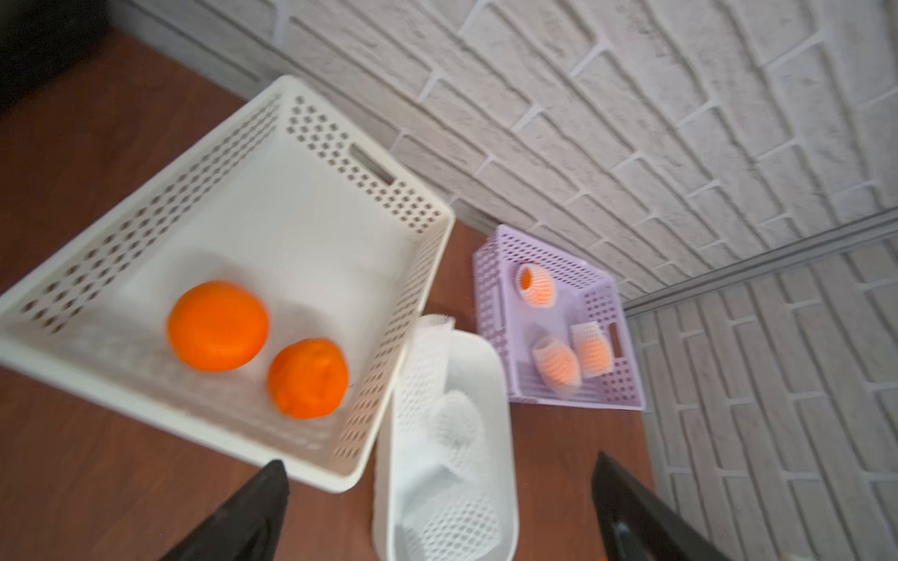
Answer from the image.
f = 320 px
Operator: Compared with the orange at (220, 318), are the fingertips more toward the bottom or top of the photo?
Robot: bottom
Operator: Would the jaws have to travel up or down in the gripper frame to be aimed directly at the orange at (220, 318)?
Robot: down
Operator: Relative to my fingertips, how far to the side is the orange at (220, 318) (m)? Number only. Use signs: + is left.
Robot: 0.192
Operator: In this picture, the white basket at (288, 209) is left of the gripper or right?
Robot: left
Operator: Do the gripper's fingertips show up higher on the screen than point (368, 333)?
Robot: no
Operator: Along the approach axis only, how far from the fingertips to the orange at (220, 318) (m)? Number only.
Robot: 0.171
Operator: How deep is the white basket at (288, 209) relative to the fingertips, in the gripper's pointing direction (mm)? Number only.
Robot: 335
